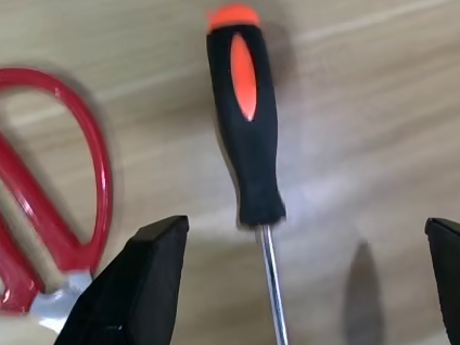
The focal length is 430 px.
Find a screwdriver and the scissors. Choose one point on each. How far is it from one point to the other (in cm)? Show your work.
Screwdriver: at (235, 48), depth ≈ 15.5 cm
Scissors: at (77, 257), depth ≈ 16.6 cm
Gap in the image plane ≈ 10.0 cm
Depth gap = 16.6 - 15.5 = 1.1 cm
Total distance = sqrt(gap in the image plane^2 + depth gap^2) = sqrt(10.0^2 + 1.1^2) = 10.1 cm
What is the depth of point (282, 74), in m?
0.179
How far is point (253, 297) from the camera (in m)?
0.170
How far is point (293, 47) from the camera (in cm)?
18.0
